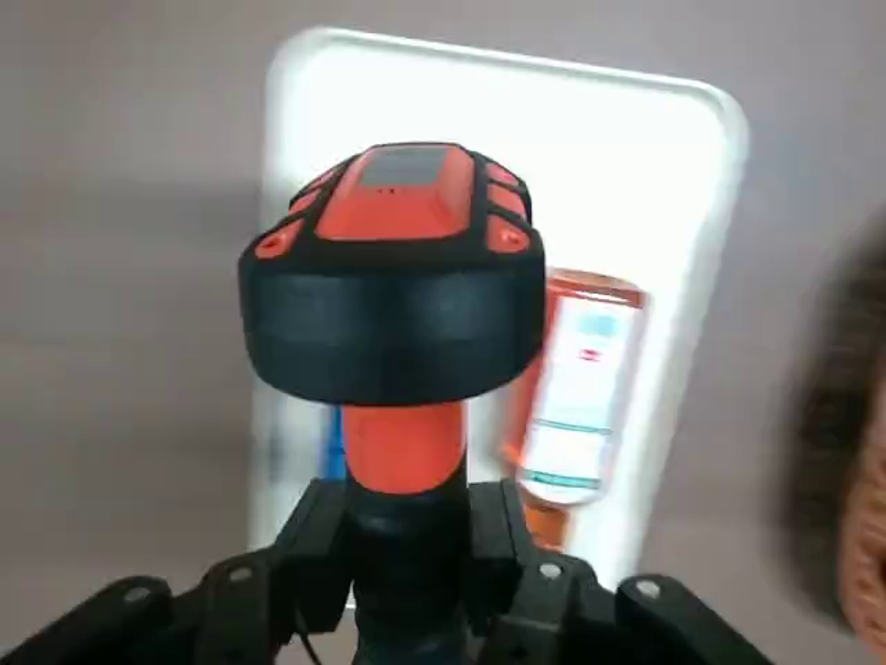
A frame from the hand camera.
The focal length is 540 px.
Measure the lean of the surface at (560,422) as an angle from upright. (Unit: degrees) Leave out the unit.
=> 88
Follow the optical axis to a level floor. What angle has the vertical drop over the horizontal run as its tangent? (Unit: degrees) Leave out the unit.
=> 75
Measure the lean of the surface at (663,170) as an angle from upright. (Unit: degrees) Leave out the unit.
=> 90
